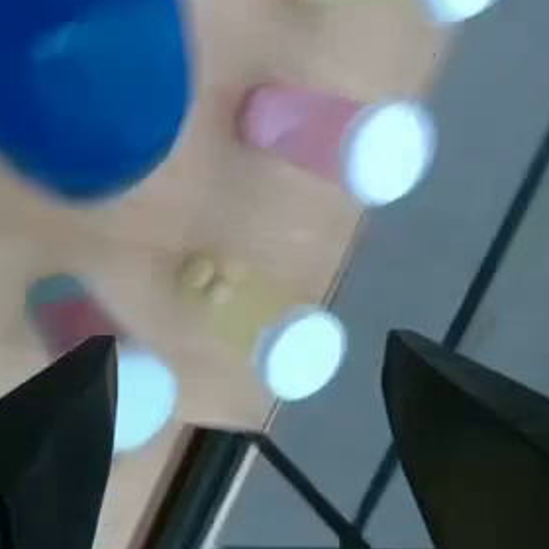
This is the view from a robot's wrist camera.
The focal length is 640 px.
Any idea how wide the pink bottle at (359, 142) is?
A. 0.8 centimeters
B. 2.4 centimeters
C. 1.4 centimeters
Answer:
B. 2.4 centimeters
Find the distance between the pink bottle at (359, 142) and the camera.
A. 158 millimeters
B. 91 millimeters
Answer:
A. 158 millimeters
